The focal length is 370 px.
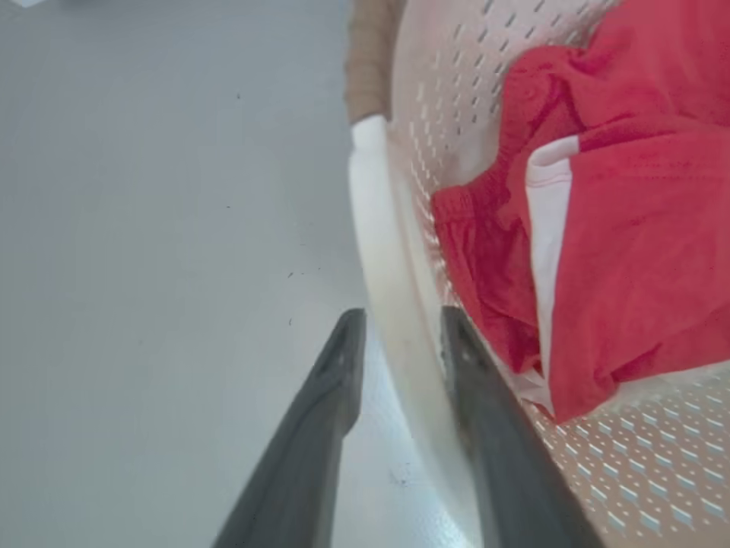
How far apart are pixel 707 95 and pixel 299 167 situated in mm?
203

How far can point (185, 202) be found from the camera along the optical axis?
25.0 centimetres

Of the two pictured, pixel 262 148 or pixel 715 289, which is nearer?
pixel 715 289

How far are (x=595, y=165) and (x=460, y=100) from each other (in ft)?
0.23

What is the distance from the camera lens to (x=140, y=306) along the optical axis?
264 mm

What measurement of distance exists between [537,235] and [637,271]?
41 mm

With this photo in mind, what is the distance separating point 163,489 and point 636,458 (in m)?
0.30

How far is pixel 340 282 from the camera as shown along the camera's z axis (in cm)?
23.3

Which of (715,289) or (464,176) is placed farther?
(464,176)

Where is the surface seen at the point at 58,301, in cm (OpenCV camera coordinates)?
(-21.0, 1.9, 27.5)

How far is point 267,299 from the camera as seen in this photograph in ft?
0.81

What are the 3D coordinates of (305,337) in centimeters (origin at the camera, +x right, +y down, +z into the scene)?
(-3.7, 4.0, 24.2)

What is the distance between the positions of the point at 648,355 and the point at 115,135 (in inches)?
12.91

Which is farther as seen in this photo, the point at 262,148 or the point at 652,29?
the point at 262,148

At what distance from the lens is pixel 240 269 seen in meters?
0.25

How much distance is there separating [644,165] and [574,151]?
0.03 metres

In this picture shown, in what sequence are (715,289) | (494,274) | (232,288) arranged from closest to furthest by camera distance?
(715,289) → (494,274) → (232,288)

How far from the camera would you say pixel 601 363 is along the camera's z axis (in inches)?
5.91

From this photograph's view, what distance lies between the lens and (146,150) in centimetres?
25.2

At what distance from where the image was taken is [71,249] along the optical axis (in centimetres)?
26.9

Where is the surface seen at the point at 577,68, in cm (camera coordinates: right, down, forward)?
(8.4, -8.2, 13.7)

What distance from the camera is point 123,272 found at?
26.4 cm

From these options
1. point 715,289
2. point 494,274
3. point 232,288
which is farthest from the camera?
point 232,288
